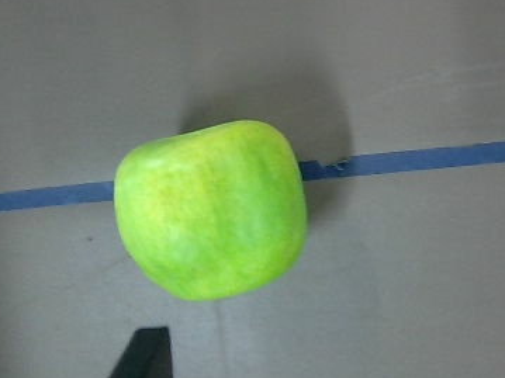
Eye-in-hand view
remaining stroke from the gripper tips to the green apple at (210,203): 9.7 centimetres
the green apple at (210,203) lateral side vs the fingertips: left
